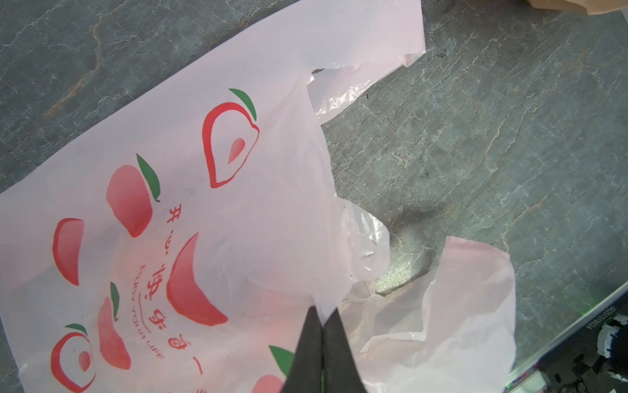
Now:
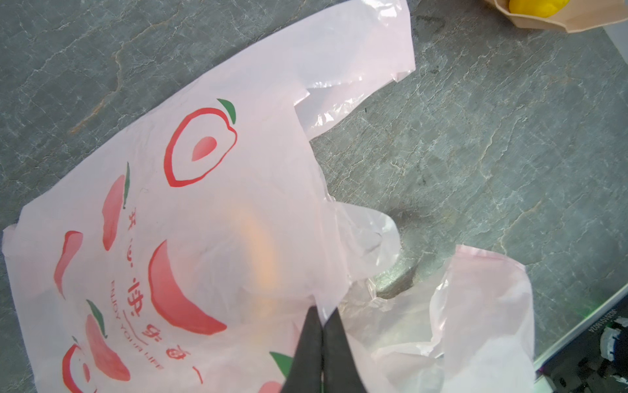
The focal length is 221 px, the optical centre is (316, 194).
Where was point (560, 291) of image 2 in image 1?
[560, 289]
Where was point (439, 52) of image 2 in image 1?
[447, 34]
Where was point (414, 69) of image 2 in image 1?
[423, 52]
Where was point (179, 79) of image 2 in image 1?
[164, 58]
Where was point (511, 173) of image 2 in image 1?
[517, 167]
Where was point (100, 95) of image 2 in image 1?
[78, 74]
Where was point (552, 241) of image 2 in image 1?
[555, 237]
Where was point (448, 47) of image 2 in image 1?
[458, 28]
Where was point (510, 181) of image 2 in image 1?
[516, 175]
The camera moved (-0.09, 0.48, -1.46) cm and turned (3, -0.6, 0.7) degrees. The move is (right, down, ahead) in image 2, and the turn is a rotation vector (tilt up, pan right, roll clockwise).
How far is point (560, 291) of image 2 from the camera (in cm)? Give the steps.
Match in image 1: (560, 289)
Lens distortion: small
With the camera's turn undone = (560, 289) rotated by (-3, 0.6, -0.7) degrees = (573, 301)
Shift in x = 573 − 560 = 13 px
Pixels from centre = 573 − 316 = 257 px
Depth = (focal length × move right − pixels from centre × move ahead) / shift = (221 × (-0.09) − 257 × (-1.46)) / 13 = (-19.89 − (-375.22)) / 13 = 355.33 / 13 = 27.3 cm
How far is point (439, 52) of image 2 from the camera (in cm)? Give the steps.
Match in image 1: (447, 34)
Lens distortion: small, but non-square pixels can throw off triangulation
Depth by eye ≈ 30.4 cm
